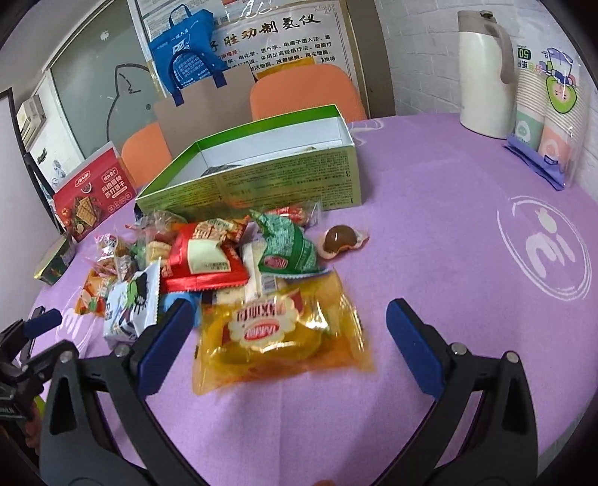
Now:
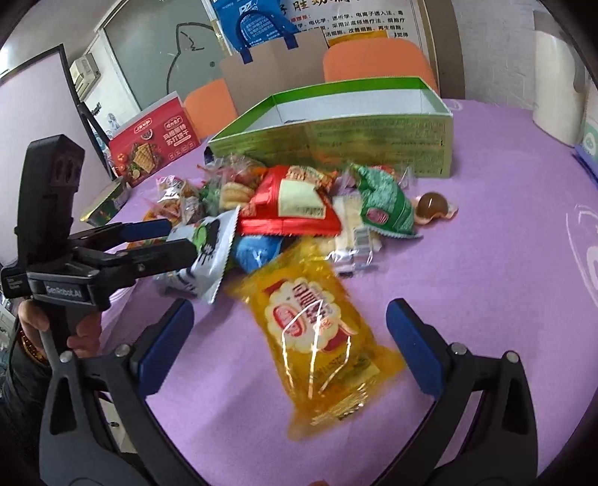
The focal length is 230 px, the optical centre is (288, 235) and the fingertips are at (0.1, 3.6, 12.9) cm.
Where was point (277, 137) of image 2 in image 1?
[193, 191]
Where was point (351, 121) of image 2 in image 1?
[258, 167]
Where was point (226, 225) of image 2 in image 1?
[152, 277]
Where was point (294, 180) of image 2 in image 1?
[199, 239]
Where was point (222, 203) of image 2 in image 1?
[148, 261]
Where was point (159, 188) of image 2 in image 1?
[98, 246]
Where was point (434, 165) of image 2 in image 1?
[342, 196]
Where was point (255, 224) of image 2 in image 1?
[174, 283]
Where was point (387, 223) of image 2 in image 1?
[288, 266]
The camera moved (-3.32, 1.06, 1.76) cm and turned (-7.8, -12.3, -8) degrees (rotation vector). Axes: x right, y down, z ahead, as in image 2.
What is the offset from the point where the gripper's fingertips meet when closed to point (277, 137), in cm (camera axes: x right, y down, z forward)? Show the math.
Match in image 1: (193, 191)
Lens distortion: too large to triangulate
Depth by eye ≈ 22.7 cm
Right of the camera ≈ -1.2 cm
Down from the camera ≈ -10.3 cm
Offset = (right, down, depth) - fingertips = (-1.2, -10.3, 22.7) - (0.1, 3.6, 12.9) = (-1.3, -13.9, 9.8) cm
Would closing now pinch that exact spot? no
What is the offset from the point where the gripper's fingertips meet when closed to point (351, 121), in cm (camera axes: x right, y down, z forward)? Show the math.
Match in image 1: (258, 167)
Lens distortion: too large to triangulate
Depth by eye ≈ 18.5 cm
Right of the camera ≈ 5.7 cm
Down from the camera ≈ -10.4 cm
Offset = (right, down, depth) - fingertips = (5.7, -10.4, 18.5) - (0.1, 3.6, 12.9) = (5.6, -14.0, 5.6) cm
Would closing now pinch that exact spot? no
